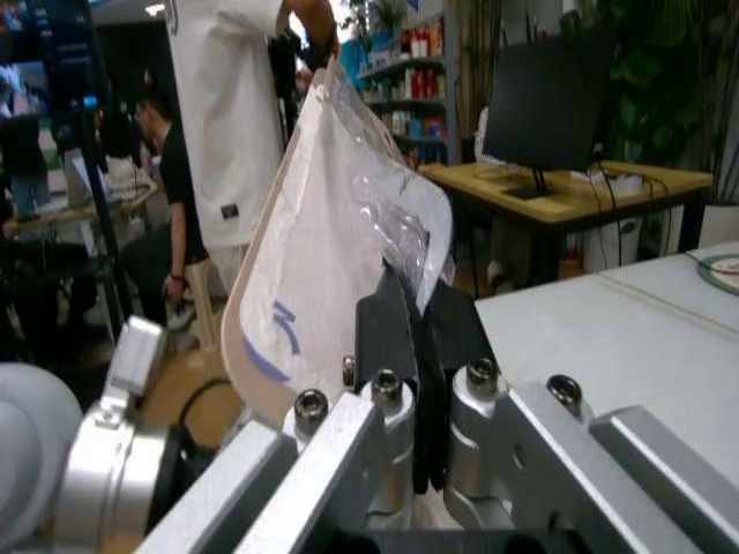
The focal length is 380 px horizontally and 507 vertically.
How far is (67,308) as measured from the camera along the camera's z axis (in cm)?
244.0

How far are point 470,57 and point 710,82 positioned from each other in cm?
219.5

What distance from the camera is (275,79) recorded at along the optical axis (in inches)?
43.95

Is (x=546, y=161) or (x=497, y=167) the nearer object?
(x=546, y=161)

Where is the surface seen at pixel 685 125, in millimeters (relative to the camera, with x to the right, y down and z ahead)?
(1916, -702, 2230)

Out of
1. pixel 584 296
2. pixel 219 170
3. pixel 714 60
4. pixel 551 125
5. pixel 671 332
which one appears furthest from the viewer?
pixel 714 60

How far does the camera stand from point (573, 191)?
4.898 feet

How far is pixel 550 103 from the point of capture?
1361mm

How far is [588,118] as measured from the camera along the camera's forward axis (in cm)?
121.2

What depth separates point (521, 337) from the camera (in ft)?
2.147

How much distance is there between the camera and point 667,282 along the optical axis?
29.52 inches

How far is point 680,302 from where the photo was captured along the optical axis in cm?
68.0

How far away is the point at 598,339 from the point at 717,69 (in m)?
2.277

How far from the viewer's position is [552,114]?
4.423 feet

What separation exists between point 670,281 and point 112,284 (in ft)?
8.094

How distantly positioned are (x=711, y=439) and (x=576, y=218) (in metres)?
0.989

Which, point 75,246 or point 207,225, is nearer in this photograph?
point 207,225

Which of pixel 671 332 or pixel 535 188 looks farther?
pixel 535 188

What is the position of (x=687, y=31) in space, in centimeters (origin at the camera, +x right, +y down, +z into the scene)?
(177.2, -103.3, 205.1)

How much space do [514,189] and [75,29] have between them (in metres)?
2.014

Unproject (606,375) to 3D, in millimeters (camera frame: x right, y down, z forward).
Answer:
(352, 105, 545)

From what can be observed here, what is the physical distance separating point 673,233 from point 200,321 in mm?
2987

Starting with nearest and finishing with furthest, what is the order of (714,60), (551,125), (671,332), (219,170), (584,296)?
(671,332), (584,296), (219,170), (551,125), (714,60)
